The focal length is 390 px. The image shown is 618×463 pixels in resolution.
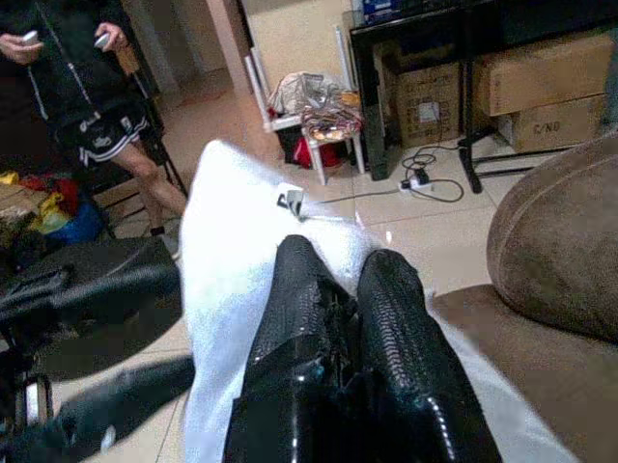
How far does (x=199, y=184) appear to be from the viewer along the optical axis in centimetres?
15.0

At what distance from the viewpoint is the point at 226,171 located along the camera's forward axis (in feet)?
0.487

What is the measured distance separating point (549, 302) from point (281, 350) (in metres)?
0.676

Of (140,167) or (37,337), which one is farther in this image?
(140,167)

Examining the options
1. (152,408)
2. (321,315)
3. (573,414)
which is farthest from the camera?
(573,414)

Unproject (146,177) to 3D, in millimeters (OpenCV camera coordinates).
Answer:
(-690, -216, 1658)

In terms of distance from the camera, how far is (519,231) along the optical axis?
606 millimetres

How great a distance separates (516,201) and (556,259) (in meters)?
0.107

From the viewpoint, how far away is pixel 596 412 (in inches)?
19.95

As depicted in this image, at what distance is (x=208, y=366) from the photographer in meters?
0.108

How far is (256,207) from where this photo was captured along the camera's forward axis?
128mm

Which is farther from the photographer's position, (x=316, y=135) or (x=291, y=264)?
(x=316, y=135)

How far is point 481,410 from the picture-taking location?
0.060 metres

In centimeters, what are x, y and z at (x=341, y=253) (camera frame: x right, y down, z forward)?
(0.8, 0.6, 9.3)

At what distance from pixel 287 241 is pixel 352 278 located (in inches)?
0.73

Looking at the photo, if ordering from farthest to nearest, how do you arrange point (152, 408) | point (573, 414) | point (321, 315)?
point (573, 414) > point (152, 408) > point (321, 315)

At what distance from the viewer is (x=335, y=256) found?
93mm

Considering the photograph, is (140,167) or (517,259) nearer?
(517,259)

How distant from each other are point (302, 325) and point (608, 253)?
0.628 metres

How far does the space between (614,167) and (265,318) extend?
0.628 meters

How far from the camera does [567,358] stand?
1.910 ft

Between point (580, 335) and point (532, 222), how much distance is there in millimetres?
202

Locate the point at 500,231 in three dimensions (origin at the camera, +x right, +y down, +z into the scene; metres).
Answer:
(0.316, 0.006, 0.638)
